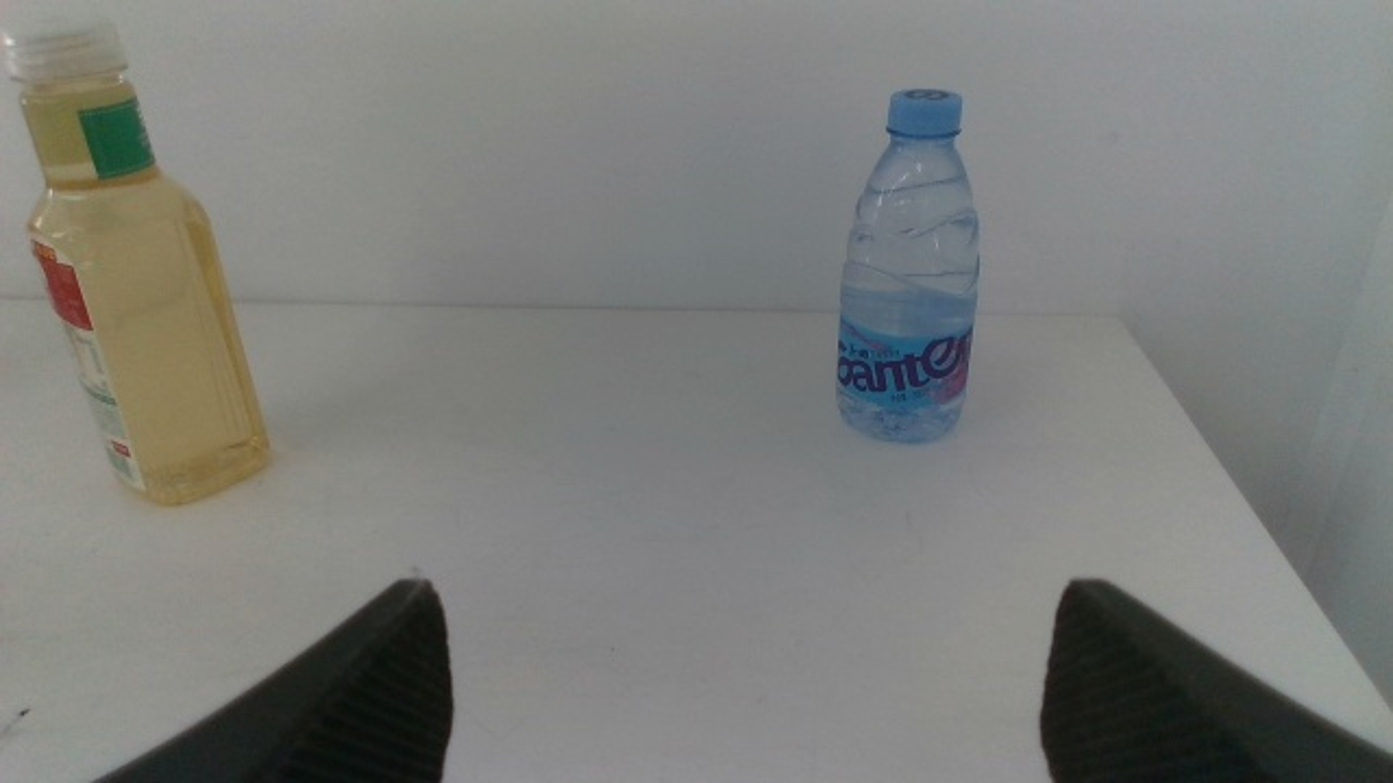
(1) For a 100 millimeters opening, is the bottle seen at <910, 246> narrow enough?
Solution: yes
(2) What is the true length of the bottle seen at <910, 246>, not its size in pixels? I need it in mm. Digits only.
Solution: 163
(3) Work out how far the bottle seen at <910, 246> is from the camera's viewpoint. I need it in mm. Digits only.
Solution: 441
